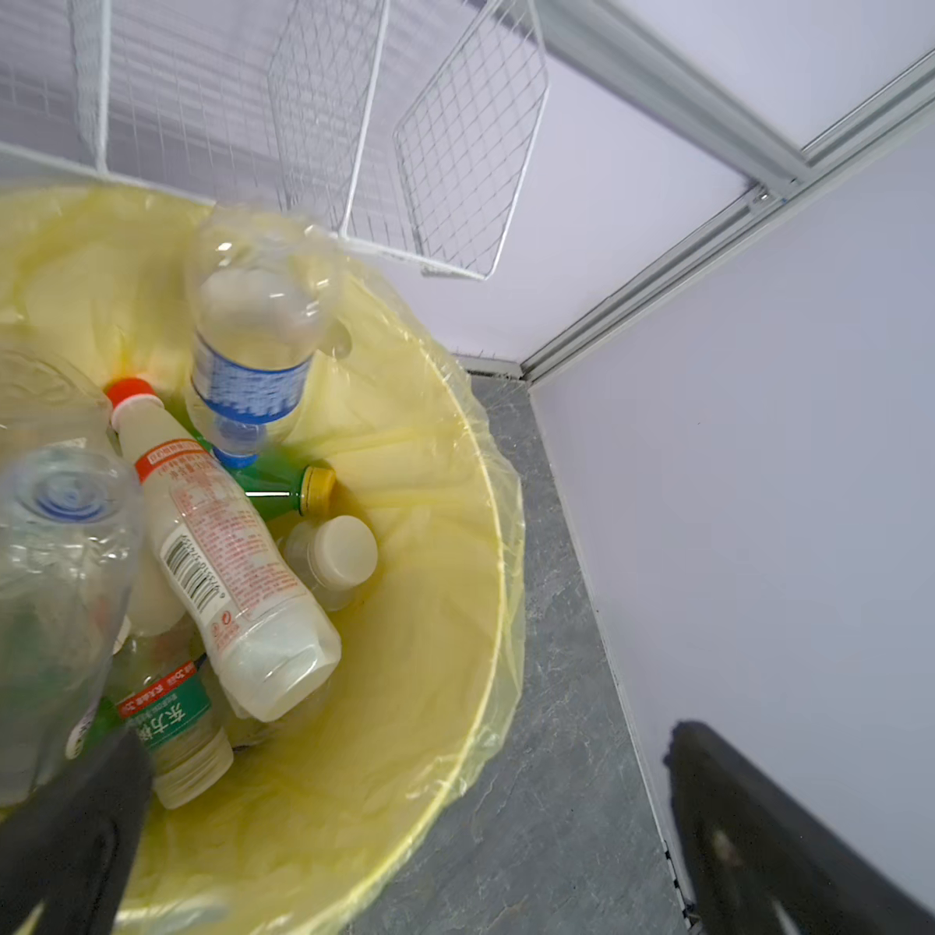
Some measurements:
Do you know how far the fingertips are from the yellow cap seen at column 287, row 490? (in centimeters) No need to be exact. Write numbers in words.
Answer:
twenty-six centimetres
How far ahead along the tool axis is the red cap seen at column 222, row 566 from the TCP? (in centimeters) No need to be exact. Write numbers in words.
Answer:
fourteen centimetres
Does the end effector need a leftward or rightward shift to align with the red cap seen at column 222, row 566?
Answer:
left
